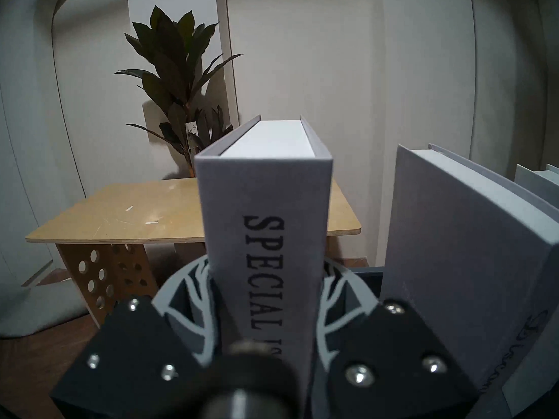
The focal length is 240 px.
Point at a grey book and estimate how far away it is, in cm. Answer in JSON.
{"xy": [265, 176], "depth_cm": 8.5}
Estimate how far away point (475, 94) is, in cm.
127.1
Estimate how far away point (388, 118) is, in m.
1.209
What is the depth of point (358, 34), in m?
1.234
